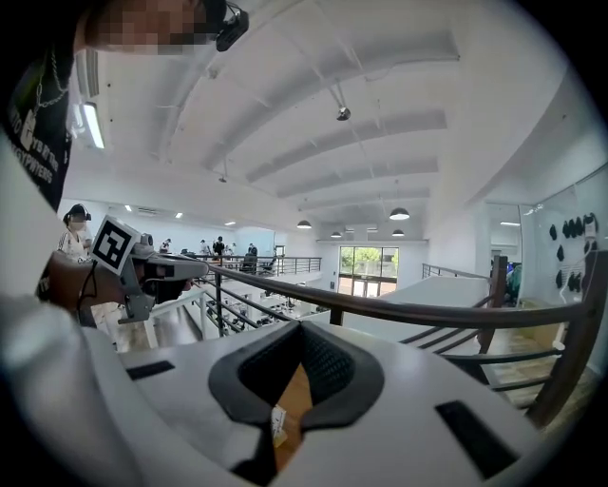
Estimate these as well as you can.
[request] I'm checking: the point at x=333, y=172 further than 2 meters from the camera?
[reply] Yes
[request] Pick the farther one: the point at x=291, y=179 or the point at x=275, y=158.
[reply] point at x=291, y=179
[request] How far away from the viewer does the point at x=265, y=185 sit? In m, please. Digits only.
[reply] 5.12
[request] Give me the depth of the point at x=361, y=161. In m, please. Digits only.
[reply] 3.45
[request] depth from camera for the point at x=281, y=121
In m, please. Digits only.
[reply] 2.30
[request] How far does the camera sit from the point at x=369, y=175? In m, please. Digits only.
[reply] 3.81
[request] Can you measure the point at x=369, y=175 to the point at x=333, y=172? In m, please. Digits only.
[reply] 1.09
